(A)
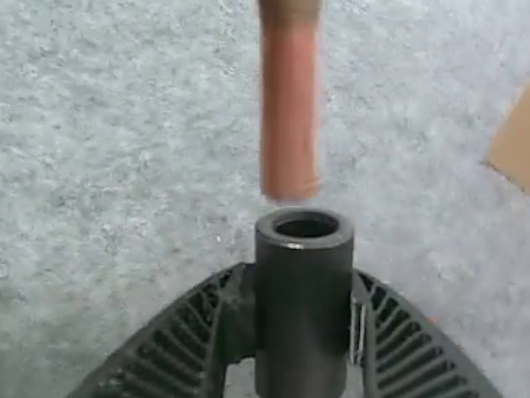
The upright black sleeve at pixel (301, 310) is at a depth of 0.121 m.
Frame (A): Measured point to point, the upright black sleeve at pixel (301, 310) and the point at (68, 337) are 0.163 m apart.
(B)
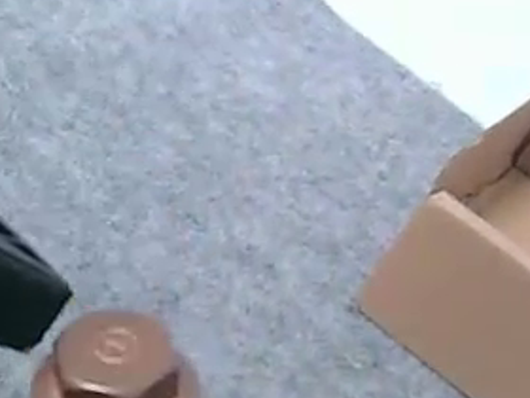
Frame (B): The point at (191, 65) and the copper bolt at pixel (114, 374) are 0.365 m apart.
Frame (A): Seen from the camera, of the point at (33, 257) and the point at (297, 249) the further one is the point at (33, 257).
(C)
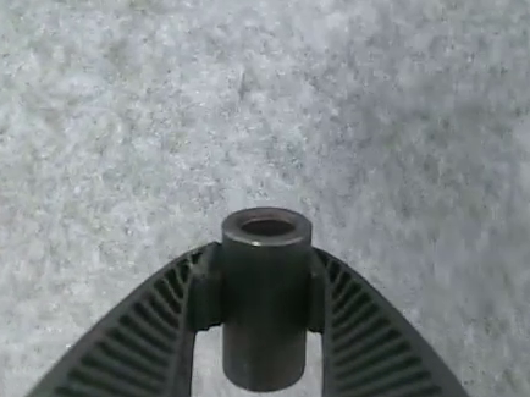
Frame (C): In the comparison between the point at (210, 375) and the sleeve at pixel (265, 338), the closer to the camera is the sleeve at pixel (265, 338).
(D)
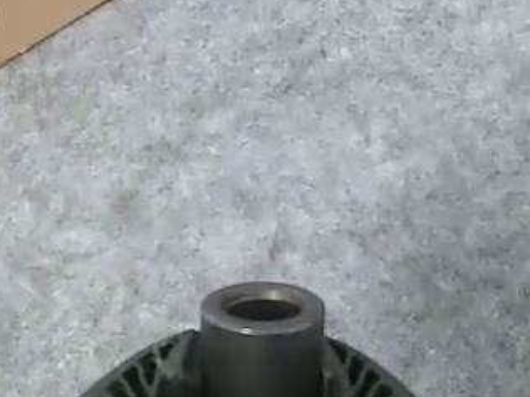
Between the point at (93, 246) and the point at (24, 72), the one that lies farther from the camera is the point at (24, 72).
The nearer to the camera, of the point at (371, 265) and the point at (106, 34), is the point at (371, 265).
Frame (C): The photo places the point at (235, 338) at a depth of 0.128 m.
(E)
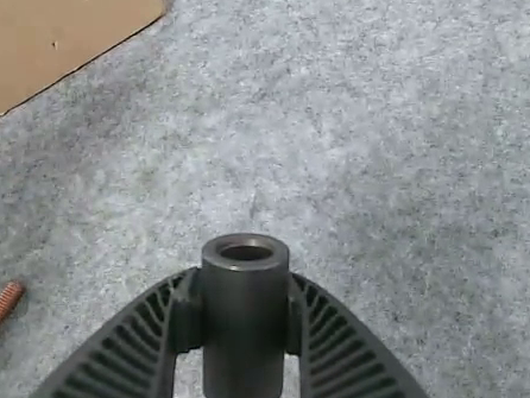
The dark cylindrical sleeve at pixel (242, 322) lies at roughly 0.120 m from the camera.
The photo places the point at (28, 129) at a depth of 0.320 m.
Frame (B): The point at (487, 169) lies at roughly 0.445 m from the camera.
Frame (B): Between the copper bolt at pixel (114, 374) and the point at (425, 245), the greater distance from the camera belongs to the point at (425, 245).
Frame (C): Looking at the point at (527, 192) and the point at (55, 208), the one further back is the point at (55, 208).
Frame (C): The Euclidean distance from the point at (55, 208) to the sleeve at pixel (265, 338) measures 0.151 m.
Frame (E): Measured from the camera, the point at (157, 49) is 0.325 m away.
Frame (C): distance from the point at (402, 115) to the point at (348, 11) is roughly 0.051 m
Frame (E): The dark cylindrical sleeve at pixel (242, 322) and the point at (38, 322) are 0.179 m apart.
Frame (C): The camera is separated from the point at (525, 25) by 0.211 m.
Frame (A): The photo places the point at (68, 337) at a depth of 0.257 m.
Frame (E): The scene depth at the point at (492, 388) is 0.206 m.
